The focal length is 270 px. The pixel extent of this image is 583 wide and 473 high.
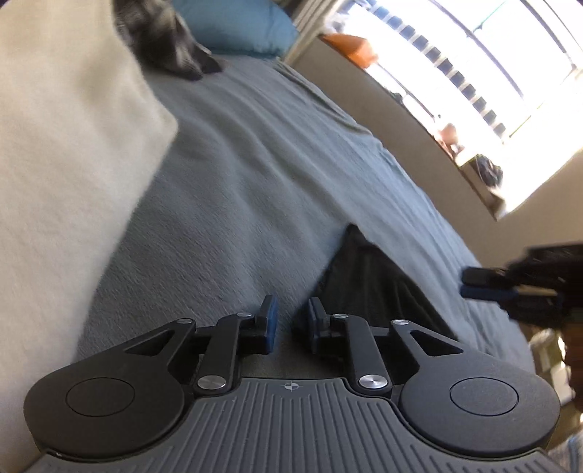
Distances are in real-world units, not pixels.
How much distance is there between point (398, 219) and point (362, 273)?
21.2cm

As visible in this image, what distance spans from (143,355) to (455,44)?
222.4cm

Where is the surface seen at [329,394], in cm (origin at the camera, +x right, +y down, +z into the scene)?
(0.9, 3.8, 5.7)

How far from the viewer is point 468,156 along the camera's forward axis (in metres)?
1.220

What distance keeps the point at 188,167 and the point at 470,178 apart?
5.017 ft

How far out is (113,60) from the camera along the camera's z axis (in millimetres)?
113

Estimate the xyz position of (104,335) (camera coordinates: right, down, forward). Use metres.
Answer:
(-0.082, 0.043, 0.091)

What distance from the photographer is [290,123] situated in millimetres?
354

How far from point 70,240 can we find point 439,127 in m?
1.853

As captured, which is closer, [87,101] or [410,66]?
[87,101]

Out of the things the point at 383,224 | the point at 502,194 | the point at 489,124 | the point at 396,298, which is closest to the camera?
the point at 396,298

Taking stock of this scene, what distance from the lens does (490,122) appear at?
4.785 feet

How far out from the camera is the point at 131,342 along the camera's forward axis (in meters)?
0.073

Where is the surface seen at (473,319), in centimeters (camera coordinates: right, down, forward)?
(30.9, 14.2, 37.6)

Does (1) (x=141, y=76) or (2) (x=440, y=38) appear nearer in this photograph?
(1) (x=141, y=76)

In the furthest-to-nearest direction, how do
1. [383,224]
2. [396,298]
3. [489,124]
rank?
1. [489,124]
2. [383,224]
3. [396,298]

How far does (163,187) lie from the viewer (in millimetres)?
158

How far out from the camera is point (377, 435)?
43 millimetres

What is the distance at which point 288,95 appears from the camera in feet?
1.459

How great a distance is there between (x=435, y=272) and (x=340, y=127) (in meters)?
0.347

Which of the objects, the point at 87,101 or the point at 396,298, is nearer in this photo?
the point at 87,101

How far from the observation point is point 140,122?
0.135 meters

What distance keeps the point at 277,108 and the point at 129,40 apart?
0.799ft
